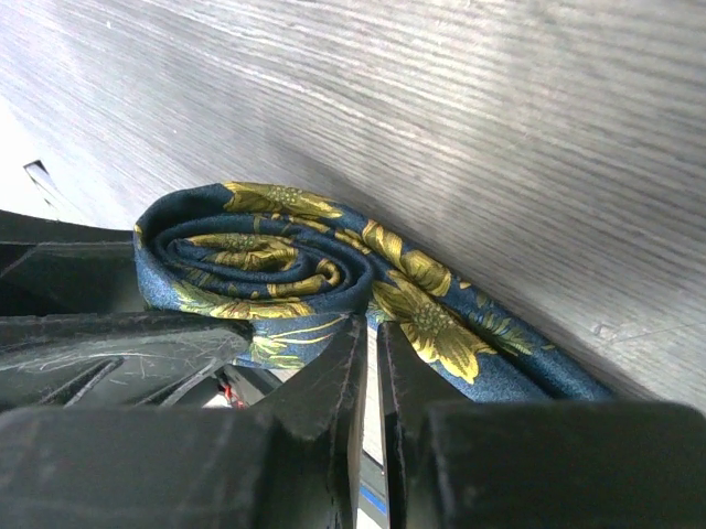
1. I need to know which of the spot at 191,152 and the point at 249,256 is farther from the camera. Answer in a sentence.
Given the spot at 191,152 and the point at 249,256, the farther one from the lens is the spot at 191,152.
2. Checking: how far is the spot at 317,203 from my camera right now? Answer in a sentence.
The estimated depth of the spot at 317,203 from the camera is 142 mm.
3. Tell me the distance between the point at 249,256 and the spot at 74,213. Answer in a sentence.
Measured point to point, the point at 249,256 and the spot at 74,213 are 429 mm apart.
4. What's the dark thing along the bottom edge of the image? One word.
Gripper
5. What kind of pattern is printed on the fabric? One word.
Floral
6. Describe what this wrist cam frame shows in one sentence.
A black gripper is at a partly rolled-up dark blue cloth with yellow flowers, lying on a grey wood-grain surface.
